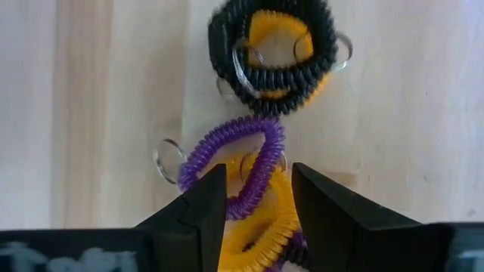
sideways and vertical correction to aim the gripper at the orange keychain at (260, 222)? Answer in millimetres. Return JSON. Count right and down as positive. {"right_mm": -1, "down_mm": 22}
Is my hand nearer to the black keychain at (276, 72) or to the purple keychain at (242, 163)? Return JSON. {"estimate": "purple keychain"}
